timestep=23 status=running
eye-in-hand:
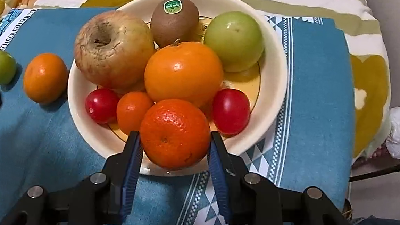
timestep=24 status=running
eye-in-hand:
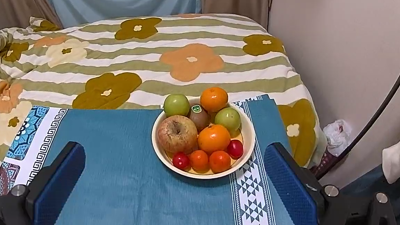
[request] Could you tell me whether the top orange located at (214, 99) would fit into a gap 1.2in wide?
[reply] no
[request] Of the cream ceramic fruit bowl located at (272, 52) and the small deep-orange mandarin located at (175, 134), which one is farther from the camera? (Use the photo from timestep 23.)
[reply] the cream ceramic fruit bowl
